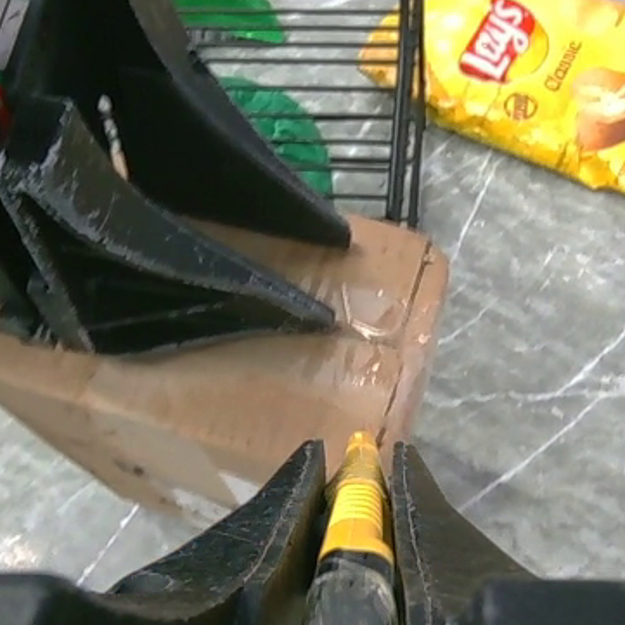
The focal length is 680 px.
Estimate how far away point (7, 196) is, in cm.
13.9
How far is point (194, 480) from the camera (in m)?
0.29
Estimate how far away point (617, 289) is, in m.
0.48
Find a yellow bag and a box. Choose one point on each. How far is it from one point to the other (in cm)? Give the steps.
Yellow bag: pixel (563, 77), depth ≈ 51.2 cm
Box: pixel (205, 421), depth ≈ 22.9 cm
Gap across the image ≈ 31.1 cm
Depth gap = 51.2 - 22.9 = 28.3 cm
Total distance = sqrt(gap across the image^2 + depth gap^2) = sqrt(31.1^2 + 28.3^2) = 42.0 cm
